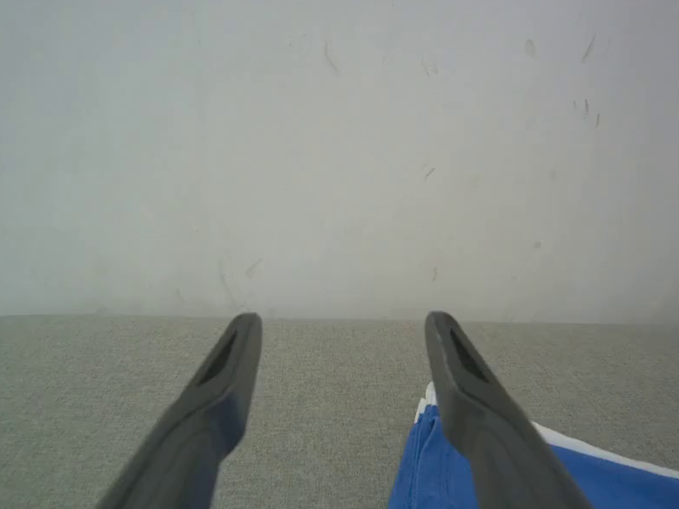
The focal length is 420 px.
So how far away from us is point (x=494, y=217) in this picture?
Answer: 49.9 cm
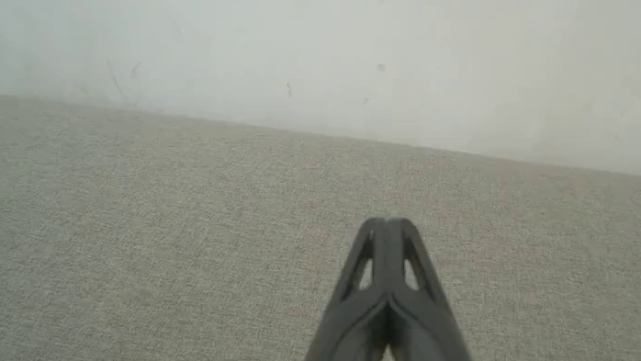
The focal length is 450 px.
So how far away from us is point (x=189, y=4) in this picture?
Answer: 59.3 cm
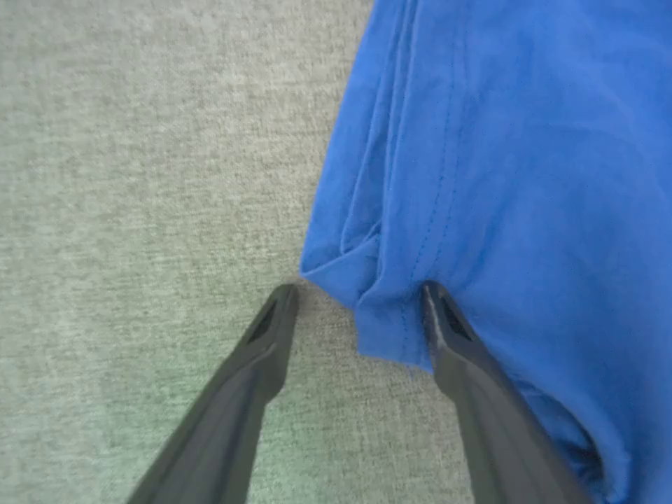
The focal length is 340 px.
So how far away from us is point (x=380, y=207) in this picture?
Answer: 9.5 cm
